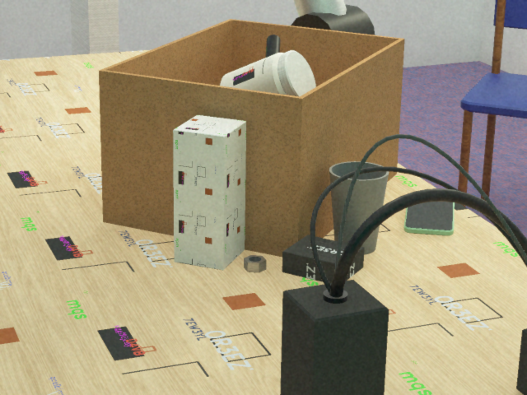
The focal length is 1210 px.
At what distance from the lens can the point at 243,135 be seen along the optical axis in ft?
5.132

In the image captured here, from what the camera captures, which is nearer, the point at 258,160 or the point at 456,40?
the point at 258,160

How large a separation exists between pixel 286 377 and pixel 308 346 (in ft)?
0.229

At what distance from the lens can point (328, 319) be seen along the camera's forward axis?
3.547 ft

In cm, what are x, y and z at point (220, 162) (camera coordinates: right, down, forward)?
(-5.4, -4.4, 151.6)

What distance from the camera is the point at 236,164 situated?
61.26 inches

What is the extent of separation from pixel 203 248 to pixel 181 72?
1.265 ft

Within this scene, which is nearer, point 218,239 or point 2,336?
point 2,336

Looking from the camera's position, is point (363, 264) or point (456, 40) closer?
point (363, 264)

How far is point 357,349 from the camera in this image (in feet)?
3.622

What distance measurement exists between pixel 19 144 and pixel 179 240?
58.7cm

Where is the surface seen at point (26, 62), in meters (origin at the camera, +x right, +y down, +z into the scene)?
(-0.508, -0.290, 2.605)

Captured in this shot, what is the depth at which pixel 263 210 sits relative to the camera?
1.600 metres

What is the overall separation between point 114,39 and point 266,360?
290.9cm

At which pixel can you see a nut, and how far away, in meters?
(254,263), 1.555 meters

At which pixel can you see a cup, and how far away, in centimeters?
(360, 201), 158.5 centimeters

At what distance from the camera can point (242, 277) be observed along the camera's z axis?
1.544 m

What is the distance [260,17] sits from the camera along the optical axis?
218.74 inches

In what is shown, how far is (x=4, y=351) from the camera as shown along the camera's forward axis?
52.78 inches
